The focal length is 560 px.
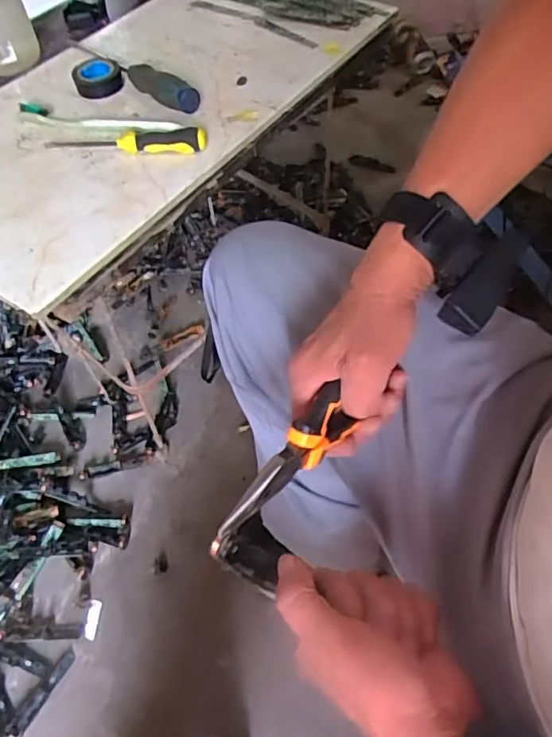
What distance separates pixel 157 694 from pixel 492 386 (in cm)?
56.6

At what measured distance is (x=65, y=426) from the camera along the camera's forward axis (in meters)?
0.856

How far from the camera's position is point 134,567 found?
0.736 meters

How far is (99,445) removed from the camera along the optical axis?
2.799 ft

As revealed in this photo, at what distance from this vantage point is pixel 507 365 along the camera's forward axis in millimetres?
384

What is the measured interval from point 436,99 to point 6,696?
1.248 metres

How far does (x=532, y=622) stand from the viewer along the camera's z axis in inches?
10.36

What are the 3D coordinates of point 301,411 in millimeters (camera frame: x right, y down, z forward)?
(17, 28, 361)

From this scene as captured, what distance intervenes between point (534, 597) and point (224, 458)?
0.604 m

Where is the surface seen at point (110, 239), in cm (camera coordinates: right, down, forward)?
(-14.1, -10.9, 47.1)

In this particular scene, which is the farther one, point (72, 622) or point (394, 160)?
point (394, 160)

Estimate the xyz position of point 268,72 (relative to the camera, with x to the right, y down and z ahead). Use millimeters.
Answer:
(-8, -313, 586)

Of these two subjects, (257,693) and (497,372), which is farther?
(257,693)

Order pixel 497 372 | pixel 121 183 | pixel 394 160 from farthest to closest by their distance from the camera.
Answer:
pixel 394 160
pixel 121 183
pixel 497 372

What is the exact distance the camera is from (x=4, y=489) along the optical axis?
766 mm

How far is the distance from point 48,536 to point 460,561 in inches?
23.23

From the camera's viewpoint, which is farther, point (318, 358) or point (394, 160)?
point (394, 160)

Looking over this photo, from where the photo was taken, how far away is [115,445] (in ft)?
2.755

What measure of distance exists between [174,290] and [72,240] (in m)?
0.543

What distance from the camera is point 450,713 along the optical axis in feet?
0.864

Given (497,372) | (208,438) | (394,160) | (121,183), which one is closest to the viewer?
(497,372)

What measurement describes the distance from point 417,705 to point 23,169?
0.529 metres

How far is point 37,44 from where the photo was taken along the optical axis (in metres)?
0.646
